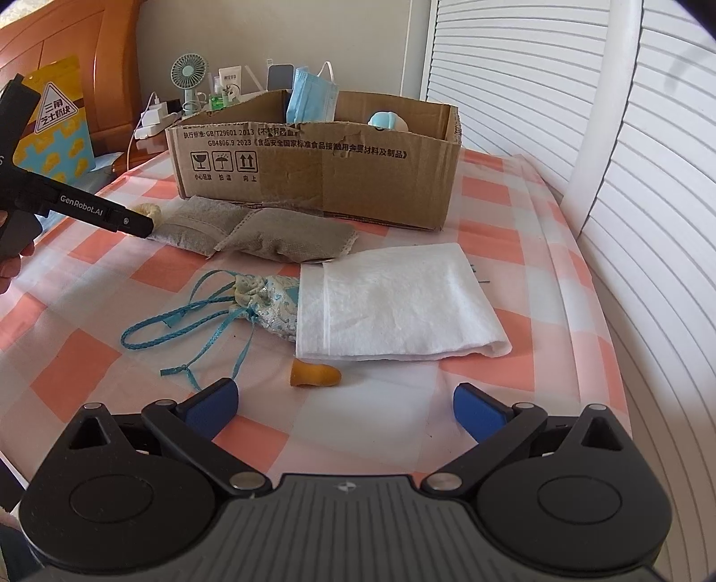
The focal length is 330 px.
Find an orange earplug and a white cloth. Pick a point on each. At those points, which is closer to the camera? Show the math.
Orange earplug: pixel (304, 374), depth ≈ 15.1 cm
White cloth: pixel (398, 301), depth ≈ 17.6 cm
Comparison: 15.1 < 17.6
Closer to the camera: orange earplug
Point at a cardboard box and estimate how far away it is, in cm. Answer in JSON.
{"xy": [344, 166], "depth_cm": 23.3}
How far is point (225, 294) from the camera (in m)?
0.196
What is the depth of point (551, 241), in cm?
26.3
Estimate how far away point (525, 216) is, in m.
0.294
